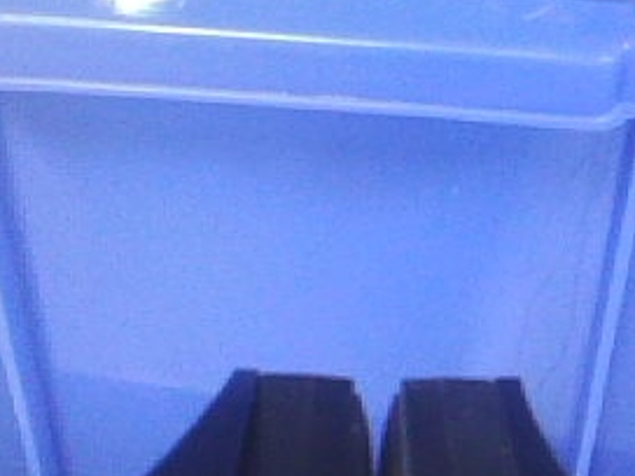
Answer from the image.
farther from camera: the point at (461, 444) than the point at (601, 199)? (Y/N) N
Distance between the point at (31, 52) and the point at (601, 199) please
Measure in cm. 11.2
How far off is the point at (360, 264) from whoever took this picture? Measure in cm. 24.8
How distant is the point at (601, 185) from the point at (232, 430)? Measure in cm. 13.8
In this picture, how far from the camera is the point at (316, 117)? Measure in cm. 22.1
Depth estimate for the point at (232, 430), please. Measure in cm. 10.5
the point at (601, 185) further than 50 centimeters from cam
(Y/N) N
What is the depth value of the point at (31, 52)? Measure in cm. 20.5
